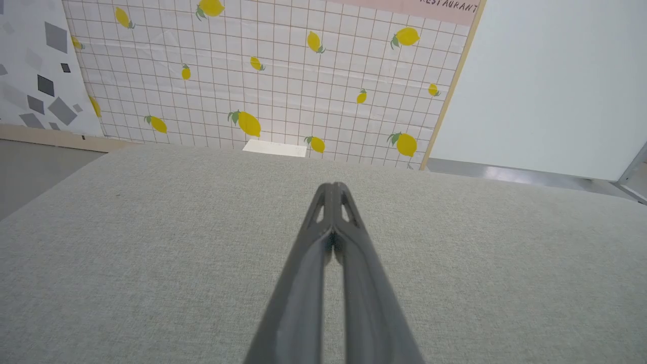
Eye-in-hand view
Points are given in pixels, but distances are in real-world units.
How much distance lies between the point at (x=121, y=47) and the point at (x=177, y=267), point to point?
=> The distance is about 0.916 m.
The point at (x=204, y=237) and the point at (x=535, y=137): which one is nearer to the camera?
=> Should be the point at (x=204, y=237).
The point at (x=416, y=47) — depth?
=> I'd say 0.777 m.
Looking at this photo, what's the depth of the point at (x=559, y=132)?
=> About 1.088 m from the camera.
